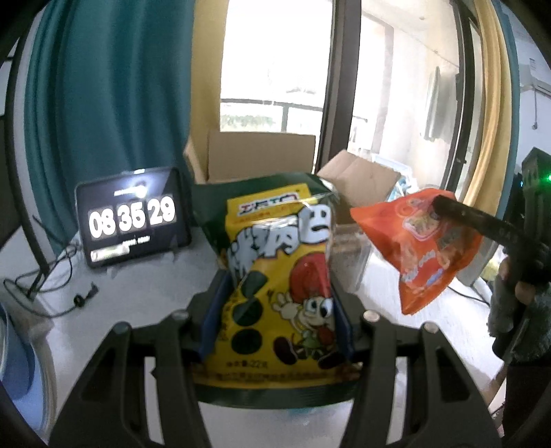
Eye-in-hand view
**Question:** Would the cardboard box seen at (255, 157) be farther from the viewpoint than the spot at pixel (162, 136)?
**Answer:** Yes.

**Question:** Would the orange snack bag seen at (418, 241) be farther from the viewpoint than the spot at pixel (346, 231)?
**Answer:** No.

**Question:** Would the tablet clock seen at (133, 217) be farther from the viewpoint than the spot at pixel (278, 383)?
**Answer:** Yes.

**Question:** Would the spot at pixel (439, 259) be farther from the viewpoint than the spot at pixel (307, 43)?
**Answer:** No.

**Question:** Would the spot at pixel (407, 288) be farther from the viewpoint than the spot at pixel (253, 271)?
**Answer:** Yes.

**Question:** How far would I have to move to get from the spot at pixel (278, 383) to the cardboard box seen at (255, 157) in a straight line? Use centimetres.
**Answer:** About 45.9 cm.

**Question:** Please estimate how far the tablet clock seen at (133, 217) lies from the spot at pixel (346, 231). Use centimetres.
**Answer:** About 40.5 cm.

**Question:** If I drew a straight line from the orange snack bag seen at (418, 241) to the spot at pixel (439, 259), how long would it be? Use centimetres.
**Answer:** About 2.8 cm.

